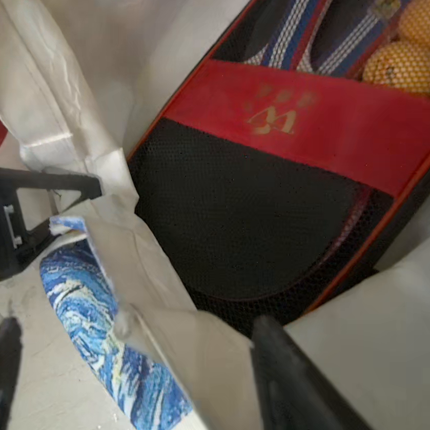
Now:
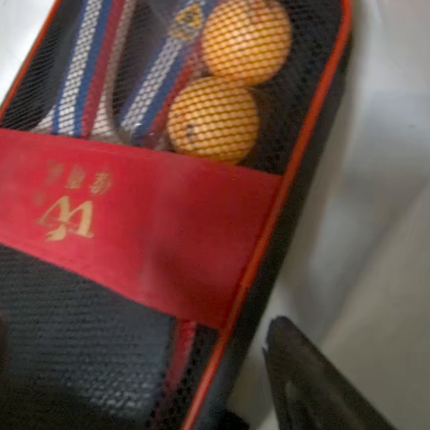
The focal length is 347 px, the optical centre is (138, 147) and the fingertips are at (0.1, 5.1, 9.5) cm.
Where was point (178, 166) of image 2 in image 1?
[375, 93]
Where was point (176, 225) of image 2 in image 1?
[368, 130]
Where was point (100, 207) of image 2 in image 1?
[302, 115]
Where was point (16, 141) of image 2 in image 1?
[229, 68]
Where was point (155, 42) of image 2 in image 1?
[355, 15]
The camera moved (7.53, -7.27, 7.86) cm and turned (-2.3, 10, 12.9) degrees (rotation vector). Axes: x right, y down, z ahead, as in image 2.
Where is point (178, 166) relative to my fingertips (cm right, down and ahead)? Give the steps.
Match in image 1: (375, 93)
Lens distortion: small
Without the rotation = (375, 93) rotated by (2.3, -10, -12.9) degrees = (280, 43)
Disparity in y = 43 - 166 = -123 px
Pixels from centre = 43 - 147 = -104 px
Depth = (focal length * move down - pixels from centre * move ahead) / disparity = (347 * (-7.27) - (-104) * 7.86) / (-123) = (-2522.69 - (-817.44)) / (-123) = -1705.25 / (-123) = 13.9 cm
Right of the camera = (x - centre x) * depth / focal length = (178 - 138) * 13.9 / 347 = 1.6 cm
Down from the camera = (y - centre y) * depth / focal length = (166 - 147) * 13.9 / 347 = 0.8 cm
Offset = (right, down, depth) - fingertips = (1.6, 0.8, 13.9) - (0.1, 5.1, 9.5) = (1.5, -4.3, 4.4) cm
Between the fingers? no
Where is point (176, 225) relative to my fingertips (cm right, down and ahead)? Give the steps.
Match in image 1: (368, 130)
Lens distortion: small
Without the rotation = (368, 130) rotated by (2.3, -10, -12.9) degrees = (281, 78)
Disparity in y = 78 - 225 = -147 px
Pixels from centre = 78 - 147 = -69 px
Depth = (focal length * move down - pixels from centre * move ahead) / disparity = (347 * (-7.27) - (-69) * 7.86) / (-147) = (-2522.69 - (-542.34)) / (-147) = -1980.35 / (-147) = 13.5 cm
Right of the camera = (x - centre x) * depth / focal length = (176 - 138) * 13.5 / 347 = 1.5 cm
Down from the camera = (y - centre y) * depth / focal length = (225 - 147) * 13.5 / 347 = 3.0 cm
Offset = (right, down, depth) - fingertips = (1.5, 3.0, 13.5) - (0.1, 5.1, 9.5) = (1.4, -2.1, 4.0) cm
Between the fingers? no
